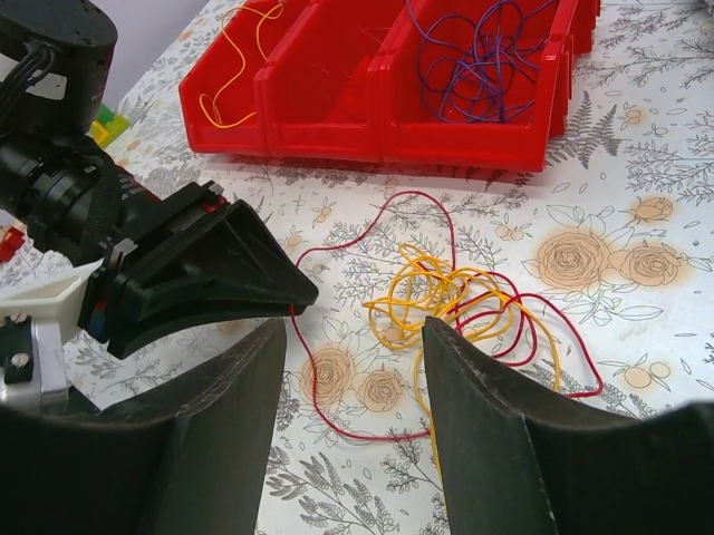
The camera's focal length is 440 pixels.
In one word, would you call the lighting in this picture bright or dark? Bright
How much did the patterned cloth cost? The photo can't tell me what the cloth cost.
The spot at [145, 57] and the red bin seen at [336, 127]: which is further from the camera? The spot at [145, 57] is further away.
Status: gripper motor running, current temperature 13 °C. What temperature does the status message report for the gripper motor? 13 °C
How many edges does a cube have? Twelve edges
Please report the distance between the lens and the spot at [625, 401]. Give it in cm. Estimated at 21.6 centimetres.
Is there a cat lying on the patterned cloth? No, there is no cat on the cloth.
